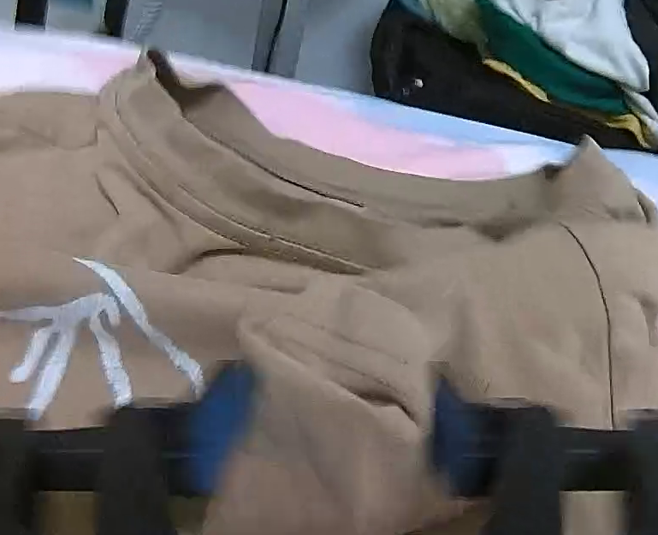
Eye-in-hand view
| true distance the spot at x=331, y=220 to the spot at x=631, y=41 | 89.5 centimeters |
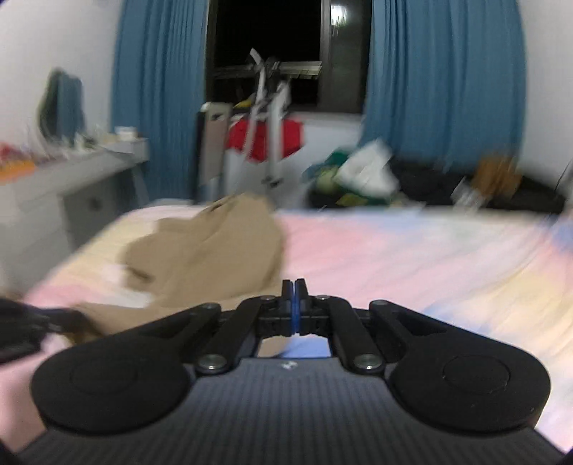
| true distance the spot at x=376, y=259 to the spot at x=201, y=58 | 174.4 centimeters |
